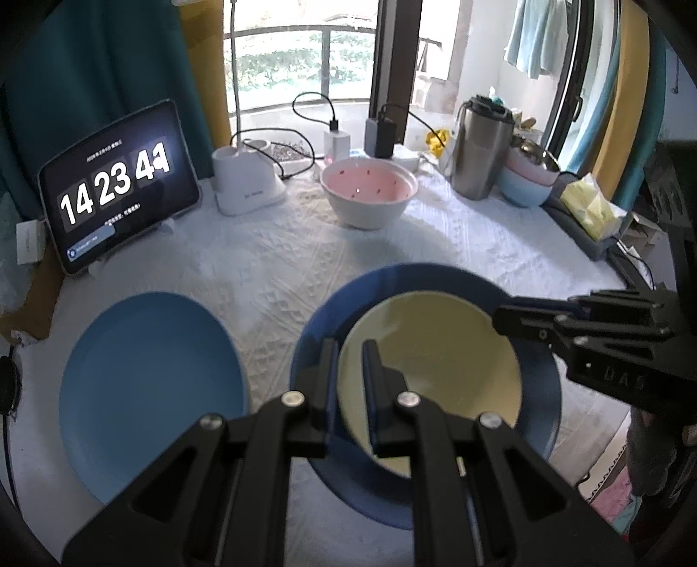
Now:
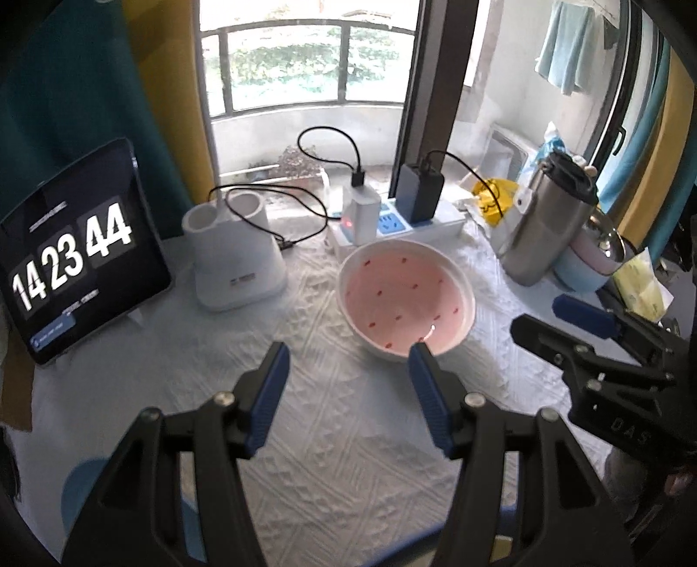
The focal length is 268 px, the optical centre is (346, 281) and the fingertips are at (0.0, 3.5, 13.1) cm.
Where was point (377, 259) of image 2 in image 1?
[349, 170]
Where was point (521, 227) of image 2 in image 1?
[459, 152]
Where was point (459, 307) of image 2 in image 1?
[409, 192]
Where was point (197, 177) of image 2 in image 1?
[222, 136]
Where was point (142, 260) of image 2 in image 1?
[178, 182]
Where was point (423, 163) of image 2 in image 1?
[379, 114]
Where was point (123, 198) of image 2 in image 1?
[168, 139]
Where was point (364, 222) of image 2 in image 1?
[338, 151]
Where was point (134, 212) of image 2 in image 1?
[176, 149]
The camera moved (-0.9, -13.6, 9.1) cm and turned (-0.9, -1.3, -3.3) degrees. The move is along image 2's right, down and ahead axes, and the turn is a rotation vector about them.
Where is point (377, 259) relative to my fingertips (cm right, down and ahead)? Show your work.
Same point in image 1: (349, 170)
Lens distortion: too large to triangulate
Estimated depth ≈ 25.4 cm
Right of the camera = (x - centre x) * depth / focal length = (377 - 346) * 25.4 / 268 = 2.9 cm
Down from the camera = (y - centre y) * depth / focal length = (259 - 281) * 25.4 / 268 = -2.1 cm
Offset = (right, down, depth) - fingertips = (2.9, -2.1, 25.4) - (0.0, 3.5, 13.1) = (2.9, -5.6, 12.3) cm
Between the fingers? no
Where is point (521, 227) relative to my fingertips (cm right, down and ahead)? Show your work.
Same point in image 1: (459, 152)
Lens distortion: too large to triangulate
Estimated depth ≈ 26.3 cm
Right of the camera ≈ 20.8 cm
Down from the camera ≈ -6.4 cm
Offset = (right, down, depth) - fingertips = (20.8, -6.4, 26.3) - (0.0, 3.5, 13.1) = (20.8, -9.9, 13.2) cm
Between the fingers? no
